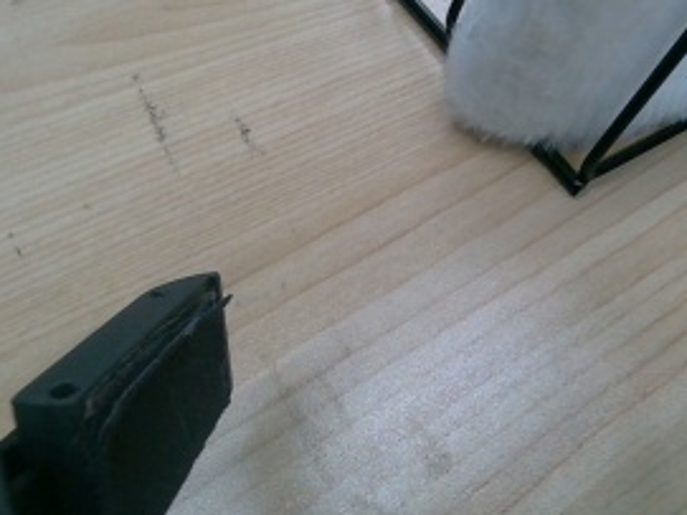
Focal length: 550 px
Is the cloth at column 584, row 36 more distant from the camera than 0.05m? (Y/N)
Y
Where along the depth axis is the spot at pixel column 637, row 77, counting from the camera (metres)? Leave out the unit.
0.115
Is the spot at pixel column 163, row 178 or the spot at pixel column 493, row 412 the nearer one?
spot at pixel column 493, row 412
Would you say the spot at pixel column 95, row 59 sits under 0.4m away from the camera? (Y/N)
Y
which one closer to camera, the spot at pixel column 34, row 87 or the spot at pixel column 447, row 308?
spot at pixel column 447, row 308
